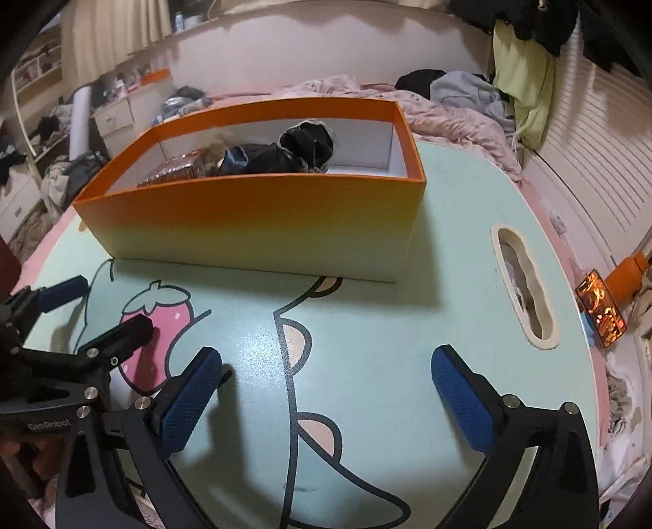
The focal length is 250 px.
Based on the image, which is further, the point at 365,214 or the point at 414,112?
the point at 414,112

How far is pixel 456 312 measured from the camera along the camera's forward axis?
0.419 ft

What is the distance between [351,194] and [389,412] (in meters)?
0.097

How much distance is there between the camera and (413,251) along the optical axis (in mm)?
155

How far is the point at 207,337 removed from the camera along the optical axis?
125 mm

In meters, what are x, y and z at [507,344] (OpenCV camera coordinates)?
(0.103, 0.039, 0.113)

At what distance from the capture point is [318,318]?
0.130 m

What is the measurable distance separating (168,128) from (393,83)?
129.3 cm

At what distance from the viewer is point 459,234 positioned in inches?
6.38

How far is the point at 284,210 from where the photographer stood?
0.110 meters

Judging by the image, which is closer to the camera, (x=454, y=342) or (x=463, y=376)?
(x=463, y=376)

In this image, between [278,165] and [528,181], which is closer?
[278,165]

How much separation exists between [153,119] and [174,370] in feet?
5.401

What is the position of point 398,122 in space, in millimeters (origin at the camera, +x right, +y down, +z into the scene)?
(52, -111, 150)

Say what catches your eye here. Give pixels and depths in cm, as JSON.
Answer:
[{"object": "tabletop", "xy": [386, 326], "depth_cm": 12.6}]

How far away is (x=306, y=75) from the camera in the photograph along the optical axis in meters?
1.046

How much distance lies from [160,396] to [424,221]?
0.610 feet

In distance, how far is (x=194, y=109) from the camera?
105.4 cm
